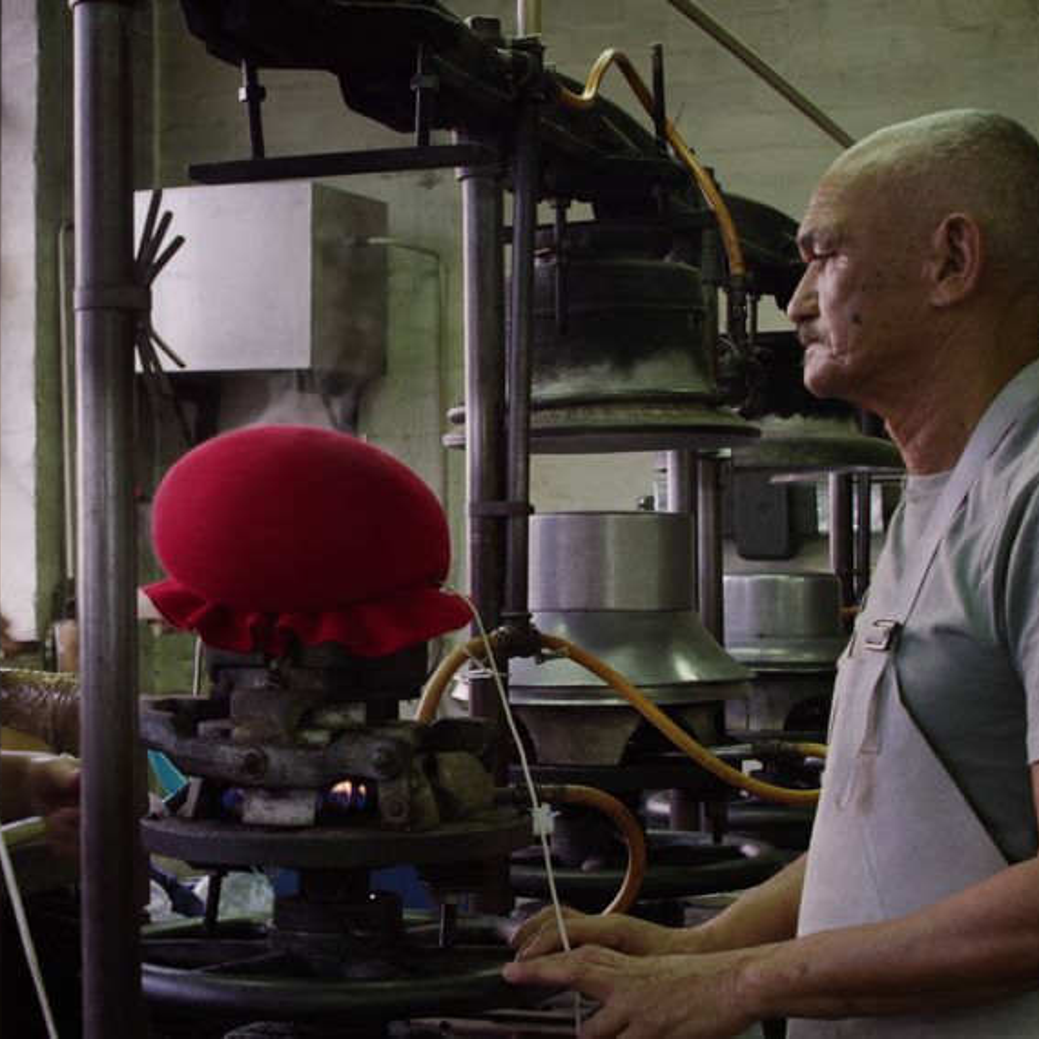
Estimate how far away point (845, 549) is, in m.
4.34
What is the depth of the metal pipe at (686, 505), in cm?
345.7
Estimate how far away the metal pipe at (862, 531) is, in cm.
454.7
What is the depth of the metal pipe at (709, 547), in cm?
357.6
